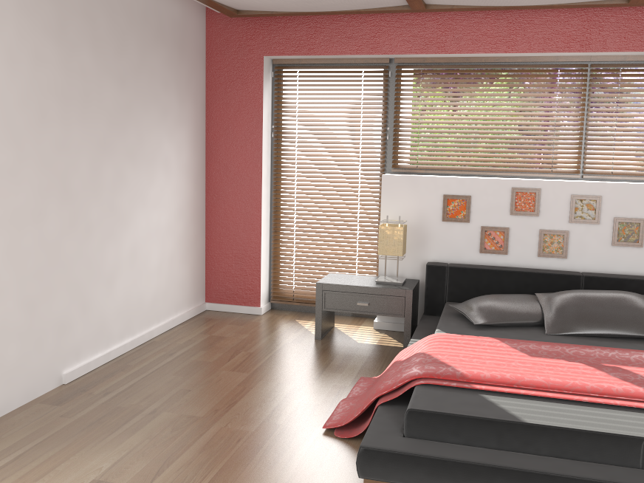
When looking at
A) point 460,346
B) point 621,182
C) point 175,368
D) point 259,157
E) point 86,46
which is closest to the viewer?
point 460,346

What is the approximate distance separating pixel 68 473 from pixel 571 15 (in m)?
4.21

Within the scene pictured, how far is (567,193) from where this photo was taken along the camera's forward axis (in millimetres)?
4629

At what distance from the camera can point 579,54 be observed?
466 centimetres

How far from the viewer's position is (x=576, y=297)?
4.04 m

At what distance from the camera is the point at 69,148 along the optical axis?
12.2 ft

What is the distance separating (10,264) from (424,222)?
112 inches

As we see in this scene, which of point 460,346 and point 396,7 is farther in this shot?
point 396,7

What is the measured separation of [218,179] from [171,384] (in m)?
2.09

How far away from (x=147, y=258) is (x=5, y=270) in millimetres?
1377

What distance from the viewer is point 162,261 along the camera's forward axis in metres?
4.83

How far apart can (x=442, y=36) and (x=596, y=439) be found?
3.21 m

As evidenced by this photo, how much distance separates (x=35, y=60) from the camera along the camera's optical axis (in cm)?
339

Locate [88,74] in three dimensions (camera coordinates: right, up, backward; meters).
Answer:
(-1.37, 0.98, -3.83)

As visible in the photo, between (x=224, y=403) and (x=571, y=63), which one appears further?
(x=571, y=63)

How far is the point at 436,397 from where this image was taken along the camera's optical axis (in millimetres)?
2877

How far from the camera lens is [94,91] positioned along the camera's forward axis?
12.8ft

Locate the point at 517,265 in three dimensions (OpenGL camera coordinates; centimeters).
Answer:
(143, -18, -478)

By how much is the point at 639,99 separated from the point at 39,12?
398cm

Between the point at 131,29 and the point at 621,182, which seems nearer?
the point at 131,29

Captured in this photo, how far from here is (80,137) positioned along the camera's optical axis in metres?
3.80

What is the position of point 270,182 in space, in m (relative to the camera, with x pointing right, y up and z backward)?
(-0.43, 0.50, -5.52)

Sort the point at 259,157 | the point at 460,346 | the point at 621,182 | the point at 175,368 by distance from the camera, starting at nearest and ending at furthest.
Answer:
1. the point at 460,346
2. the point at 175,368
3. the point at 621,182
4. the point at 259,157
